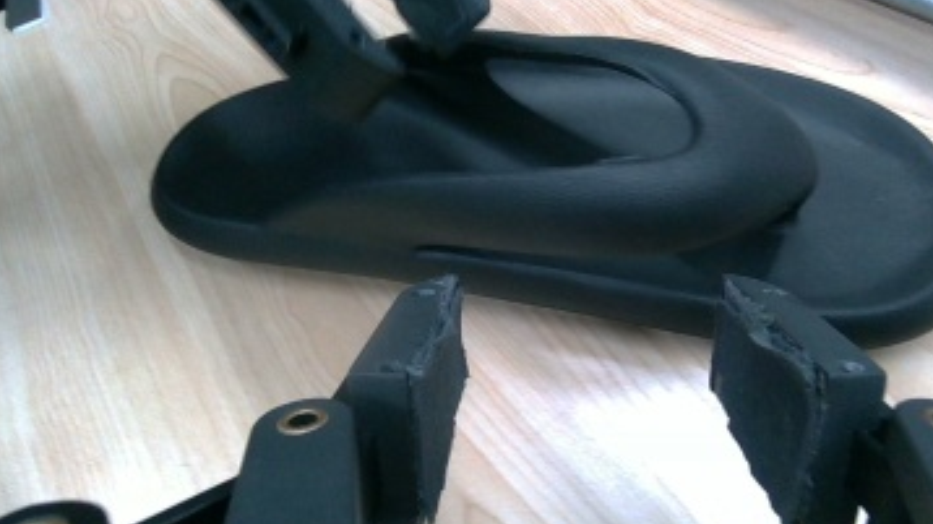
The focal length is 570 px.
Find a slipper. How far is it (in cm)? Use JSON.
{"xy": [587, 170], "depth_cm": 13.8}
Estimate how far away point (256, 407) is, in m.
0.18
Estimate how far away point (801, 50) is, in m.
0.24
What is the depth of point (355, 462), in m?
0.06
